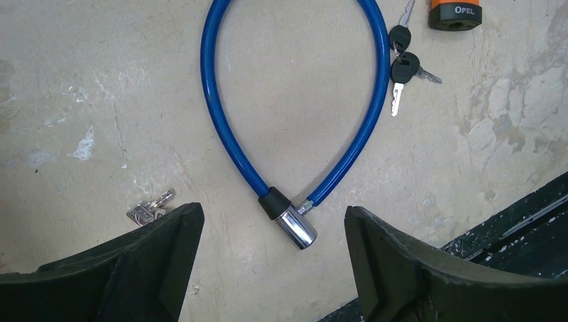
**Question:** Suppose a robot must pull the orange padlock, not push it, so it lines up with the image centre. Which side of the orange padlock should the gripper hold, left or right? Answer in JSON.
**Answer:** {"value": "left"}

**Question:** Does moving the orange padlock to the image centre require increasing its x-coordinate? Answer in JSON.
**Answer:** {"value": "no"}

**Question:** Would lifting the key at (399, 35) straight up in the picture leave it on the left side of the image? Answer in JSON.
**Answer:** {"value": "no"}

